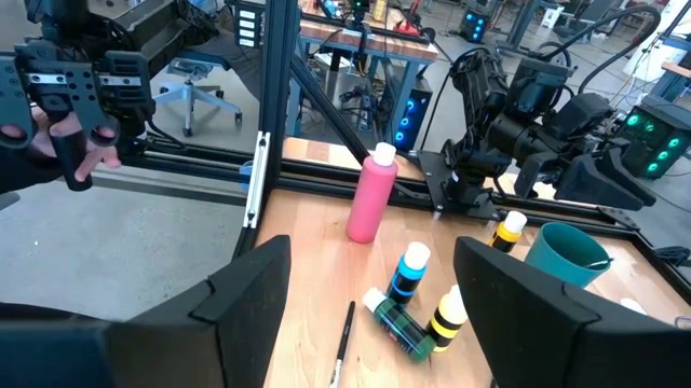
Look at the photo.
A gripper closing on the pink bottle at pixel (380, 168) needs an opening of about 46 mm.
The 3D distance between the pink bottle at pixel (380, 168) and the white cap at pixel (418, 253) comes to 128 mm.
